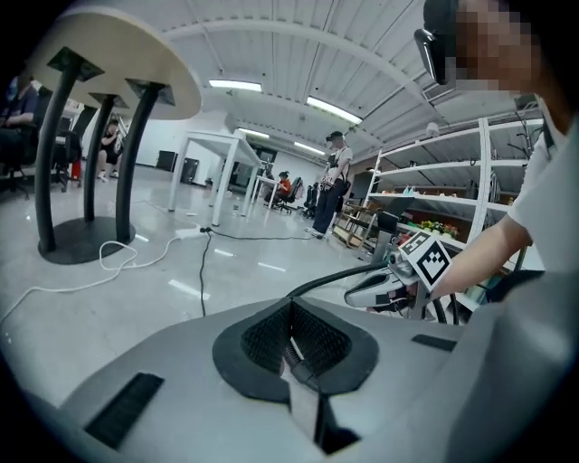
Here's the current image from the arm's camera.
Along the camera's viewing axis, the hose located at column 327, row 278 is 686 mm out.
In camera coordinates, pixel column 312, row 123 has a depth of 3643 mm.
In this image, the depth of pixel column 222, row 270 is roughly 579 mm.
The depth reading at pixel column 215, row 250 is 724 mm.
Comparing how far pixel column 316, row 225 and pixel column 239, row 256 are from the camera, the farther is pixel column 316, row 225.
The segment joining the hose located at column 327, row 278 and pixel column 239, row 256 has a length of 512 mm.
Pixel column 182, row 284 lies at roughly 406 mm from the camera.
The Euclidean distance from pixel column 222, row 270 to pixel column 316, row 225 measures 1756 mm.
